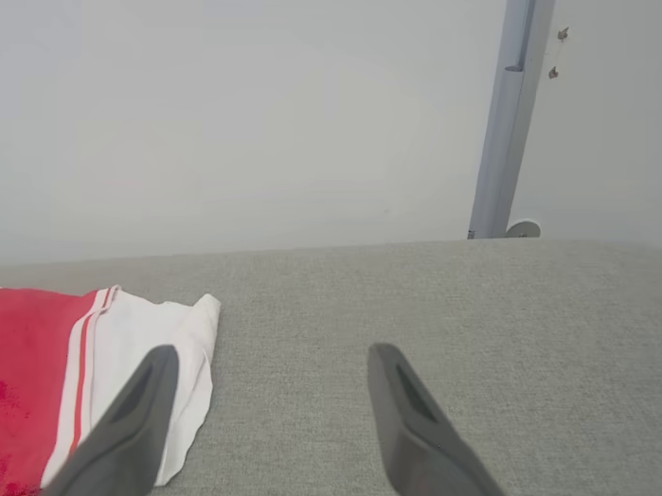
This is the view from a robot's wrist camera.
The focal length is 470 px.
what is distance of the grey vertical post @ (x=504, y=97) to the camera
Approximately 0.526 m.
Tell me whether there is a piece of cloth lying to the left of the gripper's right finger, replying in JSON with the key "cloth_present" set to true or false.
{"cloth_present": true}
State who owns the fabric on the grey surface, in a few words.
Can't tell from the photo.
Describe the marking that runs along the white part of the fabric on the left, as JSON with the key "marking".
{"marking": "red stripe"}
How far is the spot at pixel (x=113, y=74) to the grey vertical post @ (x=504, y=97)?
It comes to 0.395 m.
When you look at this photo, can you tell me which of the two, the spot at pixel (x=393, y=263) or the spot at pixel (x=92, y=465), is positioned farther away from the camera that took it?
It's the spot at pixel (x=393, y=263).
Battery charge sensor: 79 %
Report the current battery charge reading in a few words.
79 %
